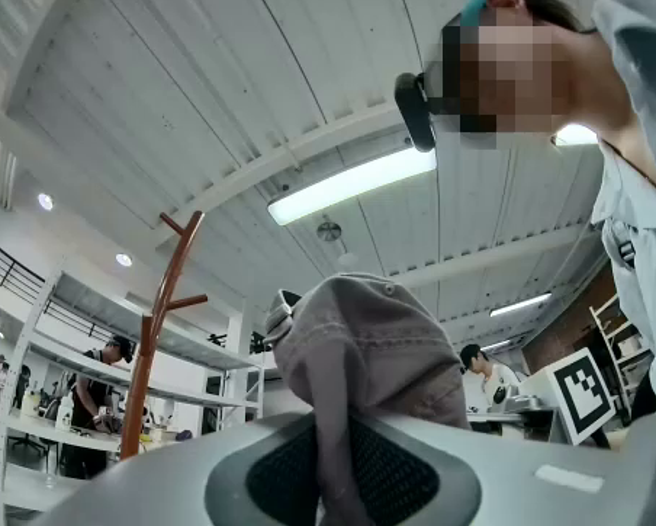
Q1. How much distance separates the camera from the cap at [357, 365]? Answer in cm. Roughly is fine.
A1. The camera is 10 cm from the cap at [357, 365].

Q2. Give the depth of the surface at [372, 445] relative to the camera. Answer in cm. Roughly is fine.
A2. About 7 cm from the camera.

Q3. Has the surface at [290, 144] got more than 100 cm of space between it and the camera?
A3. yes

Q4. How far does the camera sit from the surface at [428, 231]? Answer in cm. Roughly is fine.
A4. The surface at [428, 231] sits about 227 cm away.

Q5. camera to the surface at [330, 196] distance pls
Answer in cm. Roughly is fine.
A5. About 150 cm from the camera.

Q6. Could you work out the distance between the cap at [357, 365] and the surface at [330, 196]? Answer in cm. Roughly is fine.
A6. 149 cm

